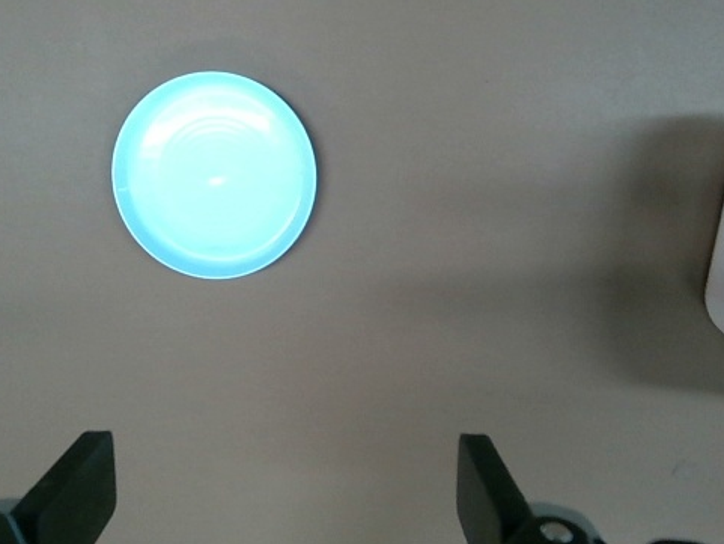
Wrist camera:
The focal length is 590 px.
### Tell me the distance from the viewpoint to the spot at pixel (321, 516).
It's 60.6 cm away.

### Of the two, the spot at pixel (495, 492) and the light blue plate seen at (214, 175), which is closest to the camera?
The spot at pixel (495, 492) is closer.

### Tell me how far into the scene the spot at pixel (60, 12) sits, measured from the camera.
Somewhere near 49.6 cm.

### How far is the spot at pixel (276, 406) from the light blue plate seen at (214, 175)?
It's about 23.3 cm.

### how far away is the spot at pixel (232, 365) from the camera in this shot
Close to 57.0 cm.

### Let me know the depth of the spot at pixel (276, 406).
Roughly 57.9 cm from the viewpoint.

